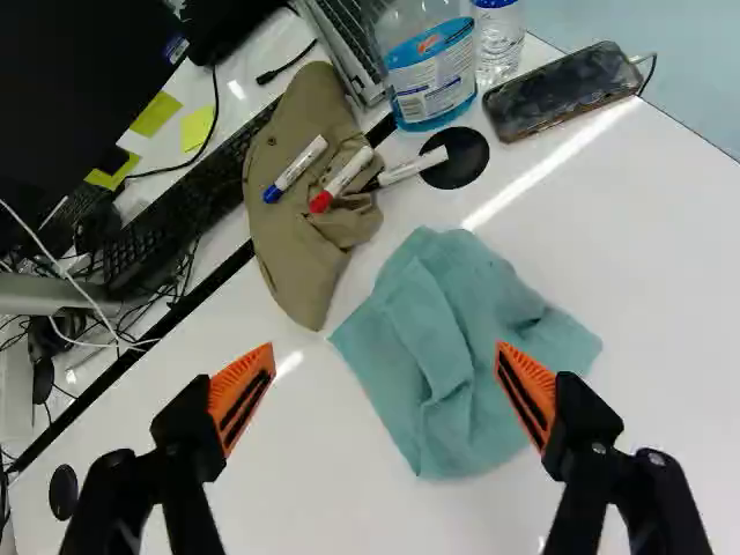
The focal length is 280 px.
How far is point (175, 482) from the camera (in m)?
0.093
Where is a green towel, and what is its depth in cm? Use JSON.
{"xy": [445, 360], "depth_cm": 26.3}
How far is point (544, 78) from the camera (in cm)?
32.9
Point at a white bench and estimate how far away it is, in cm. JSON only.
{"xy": [313, 498], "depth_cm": 31.9}
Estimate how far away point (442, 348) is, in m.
0.266
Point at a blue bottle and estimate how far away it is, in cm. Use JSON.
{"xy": [430, 75], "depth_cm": 30.1}
